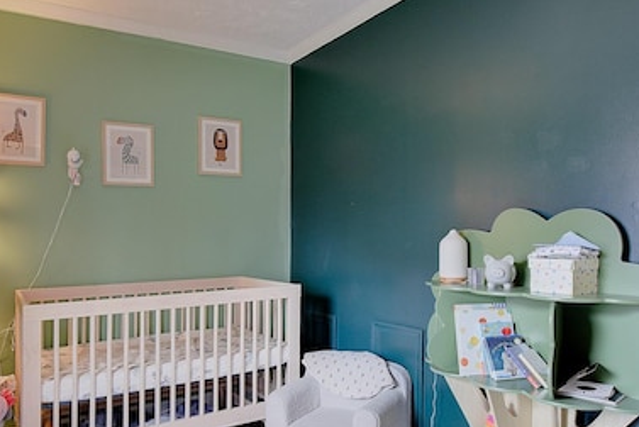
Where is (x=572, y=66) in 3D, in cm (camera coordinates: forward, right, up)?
(212, 100, 58)

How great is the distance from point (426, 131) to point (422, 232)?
0.53 meters

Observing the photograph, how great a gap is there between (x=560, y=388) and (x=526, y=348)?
223mm

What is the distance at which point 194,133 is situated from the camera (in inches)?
137

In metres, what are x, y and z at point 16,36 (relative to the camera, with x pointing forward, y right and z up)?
(2.92, -1.75, 1.01)

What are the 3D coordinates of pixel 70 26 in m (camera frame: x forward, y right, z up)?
(3.07, -1.50, 1.12)

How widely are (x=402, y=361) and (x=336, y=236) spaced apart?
95 centimetres

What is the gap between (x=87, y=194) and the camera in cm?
308

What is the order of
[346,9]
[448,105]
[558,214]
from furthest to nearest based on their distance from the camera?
1. [346,9]
2. [448,105]
3. [558,214]

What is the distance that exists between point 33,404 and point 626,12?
286 cm

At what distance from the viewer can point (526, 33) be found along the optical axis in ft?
7.49

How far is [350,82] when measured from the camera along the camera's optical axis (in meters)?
3.29

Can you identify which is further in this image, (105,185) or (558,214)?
(105,185)

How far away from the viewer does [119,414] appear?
239cm

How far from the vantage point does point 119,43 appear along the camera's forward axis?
3.23 meters

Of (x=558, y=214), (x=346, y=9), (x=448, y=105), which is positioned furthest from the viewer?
(x=346, y=9)

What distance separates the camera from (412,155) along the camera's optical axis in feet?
9.20

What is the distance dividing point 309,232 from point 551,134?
186cm

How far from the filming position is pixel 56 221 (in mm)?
2975

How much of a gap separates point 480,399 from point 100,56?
9.48ft

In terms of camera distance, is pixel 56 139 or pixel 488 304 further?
pixel 56 139

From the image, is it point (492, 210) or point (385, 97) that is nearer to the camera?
point (492, 210)

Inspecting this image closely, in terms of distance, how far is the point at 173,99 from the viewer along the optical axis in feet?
11.2
